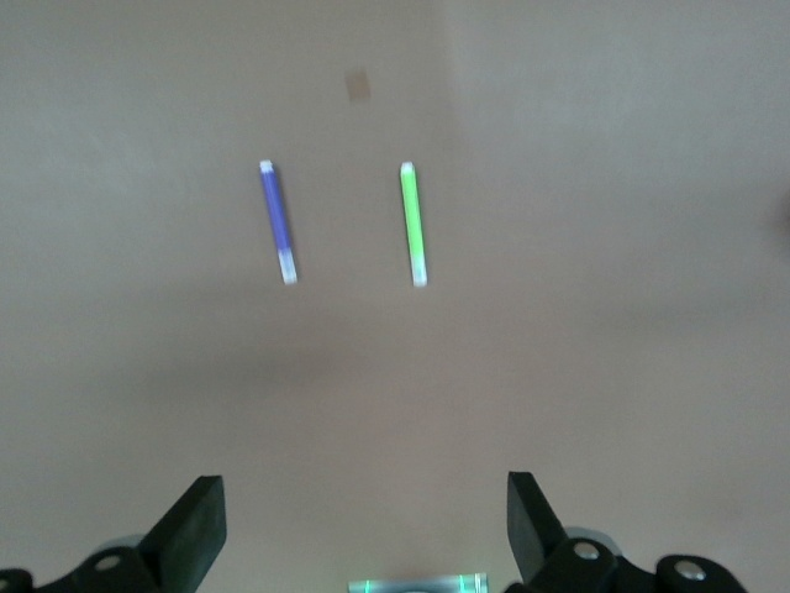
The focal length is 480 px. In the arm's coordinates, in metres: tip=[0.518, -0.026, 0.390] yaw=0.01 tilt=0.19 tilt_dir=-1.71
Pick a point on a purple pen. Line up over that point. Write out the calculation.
Purple pen: at (279, 221)
Spot straight below the gripper: (399, 261)
Offset right in the image ≈ -0.135 m
Offset up in the image ≈ 0.048 m
Image right, in the arm's axes = (cos(yaw), sin(yaw)) = (cos(0.01), sin(0.01)) = (1.000, 0.010)
Image up, in the arm's axes = (-sin(yaw), cos(yaw)) = (-0.010, 1.000)
Move = offset right × image right + offset up × image up = -0.135 × (1.000, 0.010) + 0.048 × (-0.010, 1.000) = (-0.135, 0.047) m
Target = tip + move = (0.518, -0.026) + (-0.135, 0.047) = (0.383, 0.021) m
Length of the move = √((-0.135)² + 0.047²) = 0.143 m
Already lined up (within 0.02 m)? 0.143 ≥ 0.02, so no
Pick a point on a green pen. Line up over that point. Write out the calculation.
Green pen: at (414, 222)
Spot straight below the gripper: (399, 261)
Offset right in the image ≈ 0.018 m
Offset up in the image ≈ 0.045 m
Image right, in the arm's axes = (cos(yaw), sin(yaw)) = (cos(0.01), sin(0.01)) = (1.000, 0.010)
Image up, in the arm's axes = (-sin(yaw), cos(yaw)) = (-0.010, 1.000)
Move = offset right × image right + offset up × image up = 0.018 × (1.000, 0.010) + 0.045 × (-0.010, 1.000) = (0.018, 0.045) m
Target = tip + move = (0.518, -0.026) + (0.018, 0.045) = (0.536, 0.019) m
Length of the move = √(0.018² + 0.045²) = 0.048 m
Already lined up (within 0.02 m)? 0.048 ≥ 0.02, so no
